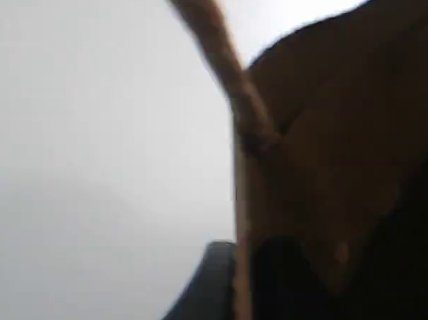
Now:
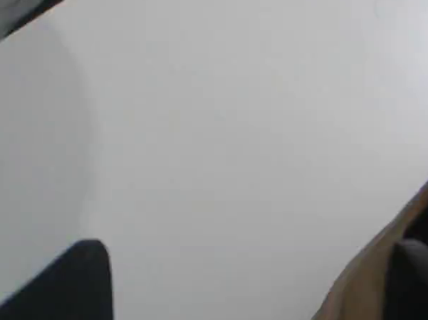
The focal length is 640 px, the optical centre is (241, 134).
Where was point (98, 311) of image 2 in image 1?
on the gripper
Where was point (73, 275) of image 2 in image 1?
on the gripper
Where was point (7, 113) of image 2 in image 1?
out of view
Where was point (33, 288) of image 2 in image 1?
on the gripper
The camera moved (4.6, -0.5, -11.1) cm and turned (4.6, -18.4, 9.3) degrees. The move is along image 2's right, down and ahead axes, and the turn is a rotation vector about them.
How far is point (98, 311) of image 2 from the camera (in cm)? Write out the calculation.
Same point in image 1: it moves with the camera, so can't triangulate
Depth ≈ 11.1 cm
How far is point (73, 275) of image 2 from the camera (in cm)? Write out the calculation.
Same point in image 1: it moves with the camera, so can't triangulate
Depth ≈ 10.0 cm
